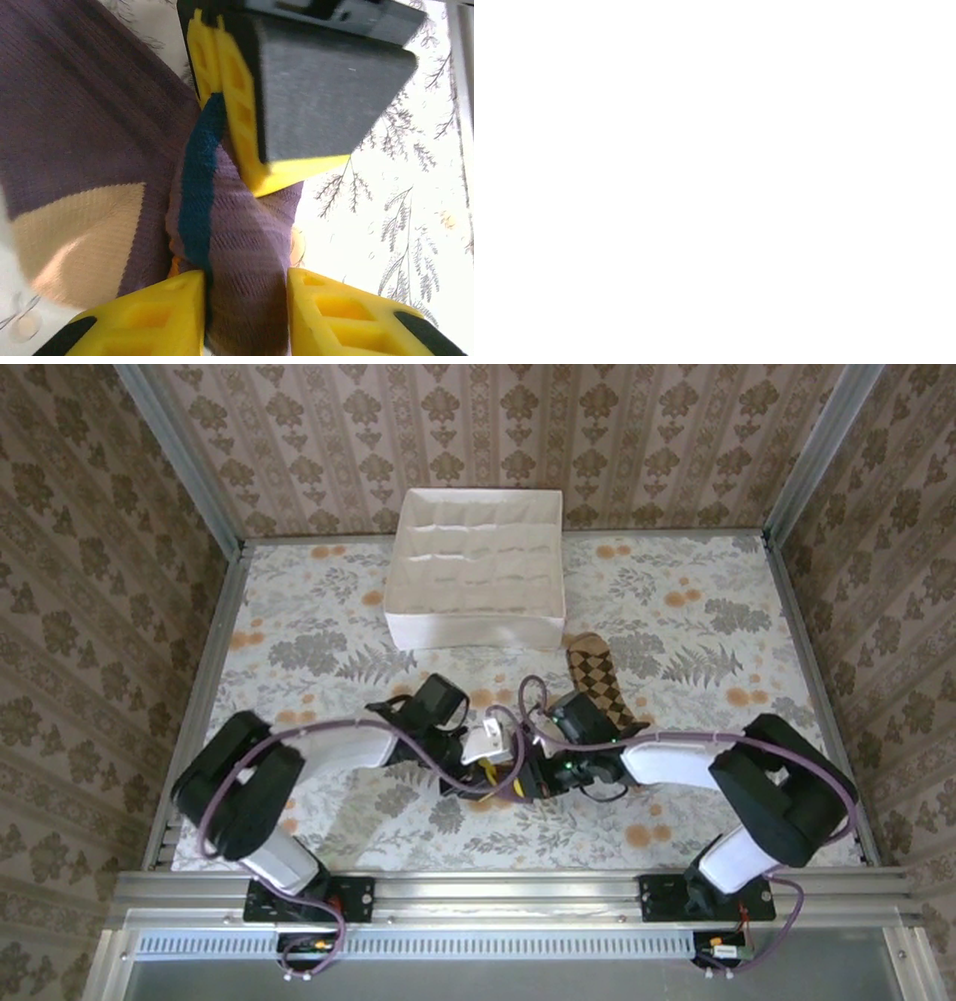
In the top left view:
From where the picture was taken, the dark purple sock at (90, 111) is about 11.4 cm away.
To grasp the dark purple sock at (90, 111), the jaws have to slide left.
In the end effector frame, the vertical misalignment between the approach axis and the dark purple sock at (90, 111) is 4.6 cm up.
